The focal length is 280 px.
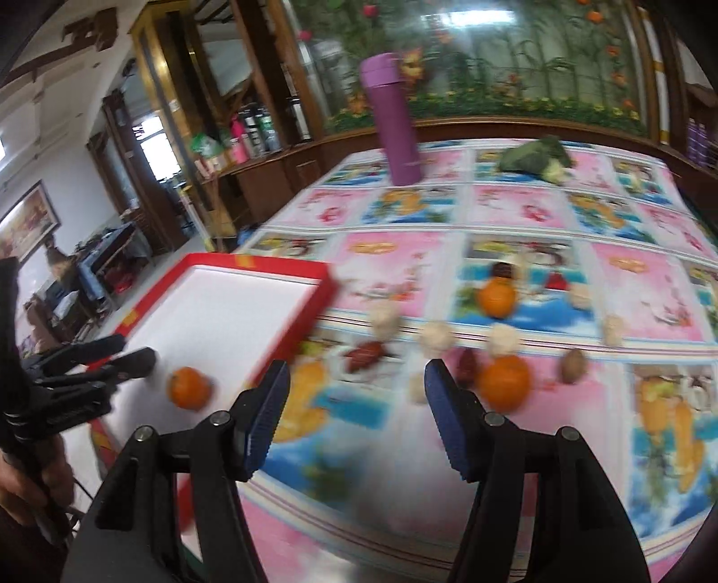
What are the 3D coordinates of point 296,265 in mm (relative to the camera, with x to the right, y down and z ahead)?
(-57, -30, 265)

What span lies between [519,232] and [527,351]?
154 millimetres

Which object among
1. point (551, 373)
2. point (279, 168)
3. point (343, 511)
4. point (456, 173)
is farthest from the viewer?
point (279, 168)

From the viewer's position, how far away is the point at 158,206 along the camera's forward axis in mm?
2810

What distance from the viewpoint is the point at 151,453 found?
5.2 centimetres

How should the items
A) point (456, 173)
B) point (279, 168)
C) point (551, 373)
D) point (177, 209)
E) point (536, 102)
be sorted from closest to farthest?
point (551, 373)
point (456, 173)
point (536, 102)
point (279, 168)
point (177, 209)

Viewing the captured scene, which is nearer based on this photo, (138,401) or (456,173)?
(138,401)

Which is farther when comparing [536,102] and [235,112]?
[235,112]

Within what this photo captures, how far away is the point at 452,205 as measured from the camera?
0.336 meters

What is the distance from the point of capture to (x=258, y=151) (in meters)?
1.557

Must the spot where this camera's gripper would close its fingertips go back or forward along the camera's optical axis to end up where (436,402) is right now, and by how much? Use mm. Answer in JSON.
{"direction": "back", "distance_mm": 34}

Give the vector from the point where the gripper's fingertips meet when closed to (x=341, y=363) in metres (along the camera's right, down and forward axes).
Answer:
(-0.012, 0.013, 0.070)

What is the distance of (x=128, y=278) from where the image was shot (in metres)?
2.843

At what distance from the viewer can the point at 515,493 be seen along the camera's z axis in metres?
0.044

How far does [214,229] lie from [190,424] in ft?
7.440

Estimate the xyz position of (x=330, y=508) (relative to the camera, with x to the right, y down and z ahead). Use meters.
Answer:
(-0.014, 0.118, 0.119)

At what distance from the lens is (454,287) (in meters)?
0.226

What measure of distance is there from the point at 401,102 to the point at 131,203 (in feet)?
14.523

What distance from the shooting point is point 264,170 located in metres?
1.418

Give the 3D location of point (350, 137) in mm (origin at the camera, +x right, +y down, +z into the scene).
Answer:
(-27, -809, 1243)

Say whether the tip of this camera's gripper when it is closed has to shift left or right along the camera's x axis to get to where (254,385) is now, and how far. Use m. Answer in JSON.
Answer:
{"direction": "left", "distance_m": 0.068}

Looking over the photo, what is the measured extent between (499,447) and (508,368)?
81 millimetres

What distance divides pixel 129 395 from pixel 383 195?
1.457ft

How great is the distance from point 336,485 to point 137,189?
396.3 cm

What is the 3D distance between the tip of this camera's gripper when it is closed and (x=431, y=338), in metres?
0.064

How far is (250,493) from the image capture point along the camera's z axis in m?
0.133
